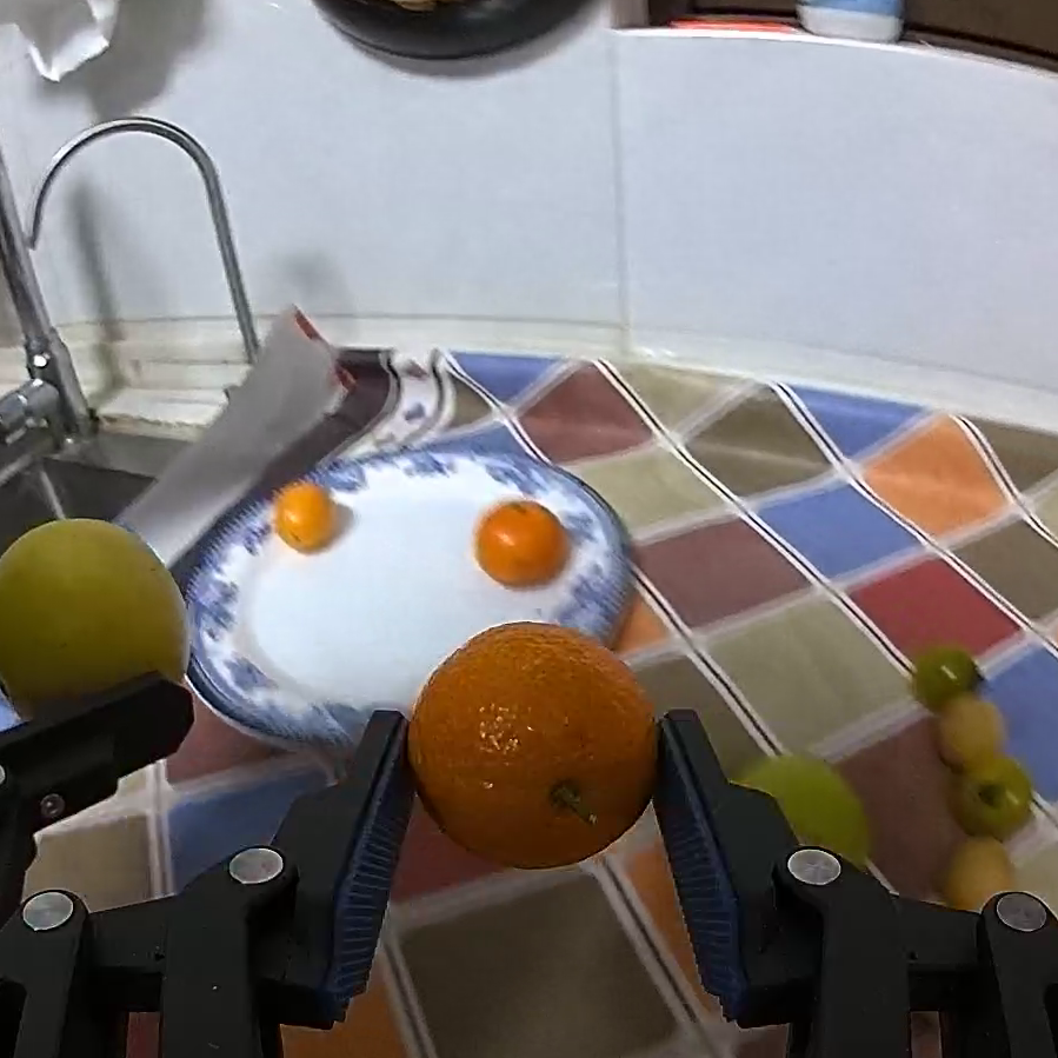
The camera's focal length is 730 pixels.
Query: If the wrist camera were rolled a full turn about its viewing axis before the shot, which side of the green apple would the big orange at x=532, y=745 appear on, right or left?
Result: left
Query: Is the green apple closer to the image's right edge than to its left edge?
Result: yes
